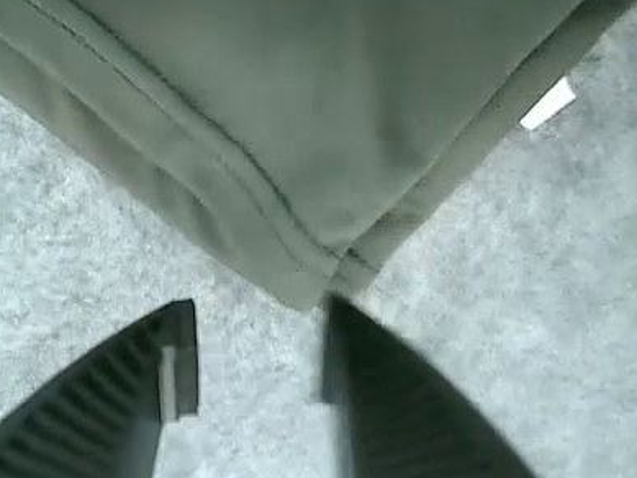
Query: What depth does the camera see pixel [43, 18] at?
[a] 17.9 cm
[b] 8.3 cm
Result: [a]
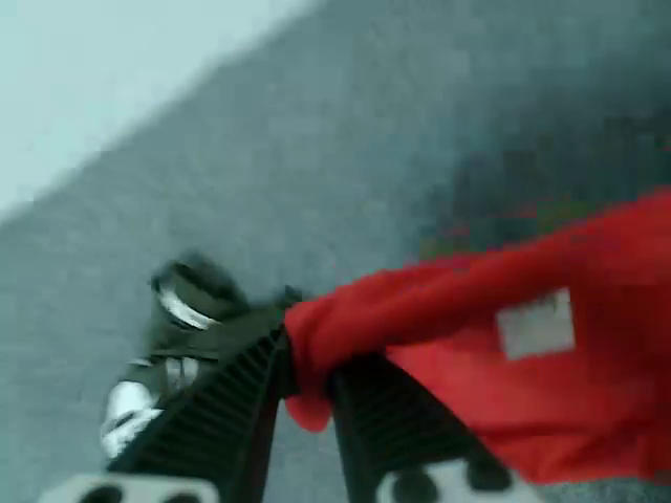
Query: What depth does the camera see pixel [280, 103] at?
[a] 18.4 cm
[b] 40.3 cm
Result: [b]
